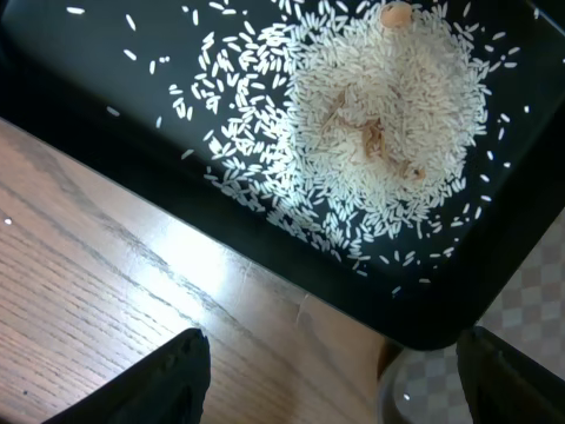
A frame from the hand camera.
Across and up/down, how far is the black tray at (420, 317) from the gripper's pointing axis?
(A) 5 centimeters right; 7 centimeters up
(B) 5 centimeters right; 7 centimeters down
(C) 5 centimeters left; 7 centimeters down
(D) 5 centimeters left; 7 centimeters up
(B)

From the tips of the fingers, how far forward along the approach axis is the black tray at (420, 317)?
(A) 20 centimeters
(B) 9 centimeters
(B)

